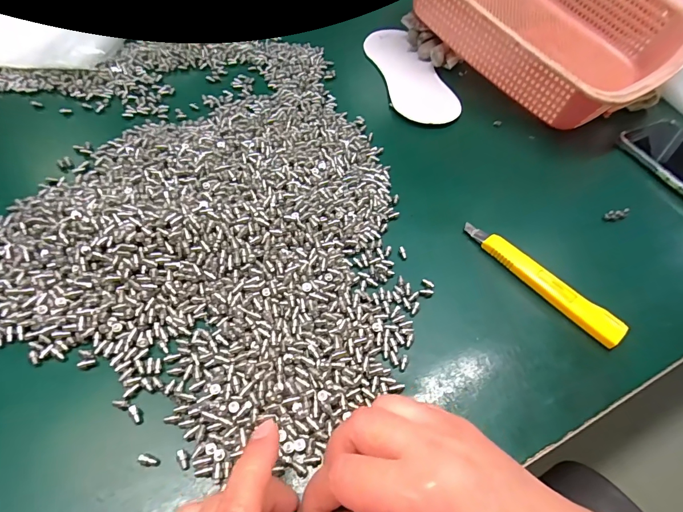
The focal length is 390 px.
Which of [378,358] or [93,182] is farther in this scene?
[93,182]

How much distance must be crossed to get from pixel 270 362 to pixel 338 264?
0.291 ft

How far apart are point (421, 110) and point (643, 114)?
0.28 m

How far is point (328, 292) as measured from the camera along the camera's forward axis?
0.917ft

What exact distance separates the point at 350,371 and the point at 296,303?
0.203ft

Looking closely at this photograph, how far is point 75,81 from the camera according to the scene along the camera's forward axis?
409 millimetres

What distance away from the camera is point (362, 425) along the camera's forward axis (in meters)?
0.19

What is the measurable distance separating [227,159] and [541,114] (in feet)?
1.05

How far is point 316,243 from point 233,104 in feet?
0.68

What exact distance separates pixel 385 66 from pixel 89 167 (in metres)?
0.34

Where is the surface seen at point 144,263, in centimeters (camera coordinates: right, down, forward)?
(-13.3, 0.5, 26.6)

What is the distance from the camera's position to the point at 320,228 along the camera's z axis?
1.004 ft

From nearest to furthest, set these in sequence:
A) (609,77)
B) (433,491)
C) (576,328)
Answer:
(433,491) → (576,328) → (609,77)

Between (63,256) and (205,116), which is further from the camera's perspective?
(205,116)

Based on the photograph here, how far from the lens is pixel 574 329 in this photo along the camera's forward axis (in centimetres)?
27.7

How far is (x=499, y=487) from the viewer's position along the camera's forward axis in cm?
16.7

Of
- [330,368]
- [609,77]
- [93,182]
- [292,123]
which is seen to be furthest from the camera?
[609,77]

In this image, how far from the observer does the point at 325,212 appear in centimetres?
31.3

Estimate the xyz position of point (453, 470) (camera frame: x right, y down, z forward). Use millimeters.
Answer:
(47, 91, 164)

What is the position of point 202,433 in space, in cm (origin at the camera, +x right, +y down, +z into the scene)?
(-7.9, 10.1, 22.4)

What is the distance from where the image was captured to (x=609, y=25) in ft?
1.55

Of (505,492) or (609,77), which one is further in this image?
(609,77)

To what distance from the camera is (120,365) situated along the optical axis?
0.24m
